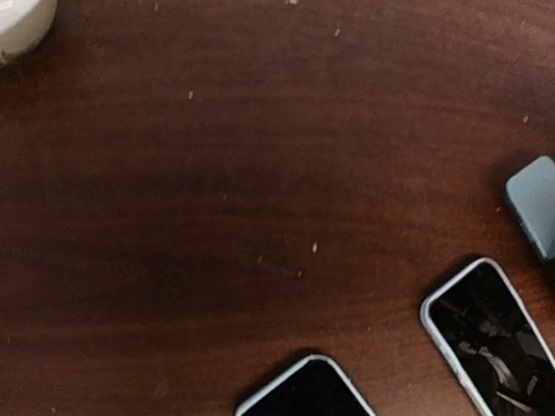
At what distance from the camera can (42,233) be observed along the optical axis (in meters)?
0.266

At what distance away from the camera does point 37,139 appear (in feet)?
0.946

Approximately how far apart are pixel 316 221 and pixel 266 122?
86 millimetres

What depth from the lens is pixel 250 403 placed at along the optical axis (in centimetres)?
23.2

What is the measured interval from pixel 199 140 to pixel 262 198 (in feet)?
0.213

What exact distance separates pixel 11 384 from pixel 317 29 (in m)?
0.376

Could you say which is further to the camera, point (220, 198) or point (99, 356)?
point (220, 198)

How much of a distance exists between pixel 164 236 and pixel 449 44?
318 millimetres

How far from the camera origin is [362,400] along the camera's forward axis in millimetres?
237

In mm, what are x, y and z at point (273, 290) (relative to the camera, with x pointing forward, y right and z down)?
(269, -3, 55)

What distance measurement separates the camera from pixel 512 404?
0.795 ft

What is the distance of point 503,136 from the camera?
332 millimetres

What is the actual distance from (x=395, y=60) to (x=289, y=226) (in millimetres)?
187

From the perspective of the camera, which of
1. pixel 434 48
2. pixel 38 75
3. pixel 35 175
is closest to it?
pixel 35 175

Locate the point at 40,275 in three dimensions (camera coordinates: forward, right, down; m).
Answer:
(0.256, -0.168, 0.044)

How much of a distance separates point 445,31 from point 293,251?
28.0 centimetres

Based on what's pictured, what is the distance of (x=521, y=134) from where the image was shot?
1.103ft

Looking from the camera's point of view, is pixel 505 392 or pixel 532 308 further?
pixel 532 308

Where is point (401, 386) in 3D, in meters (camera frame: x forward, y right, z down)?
(0.254, 0.084, 0.122)

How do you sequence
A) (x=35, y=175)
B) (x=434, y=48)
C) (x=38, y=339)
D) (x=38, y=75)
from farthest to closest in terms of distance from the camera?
(x=434, y=48)
(x=38, y=75)
(x=35, y=175)
(x=38, y=339)

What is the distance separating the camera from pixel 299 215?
11.33 inches

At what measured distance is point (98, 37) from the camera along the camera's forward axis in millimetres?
325
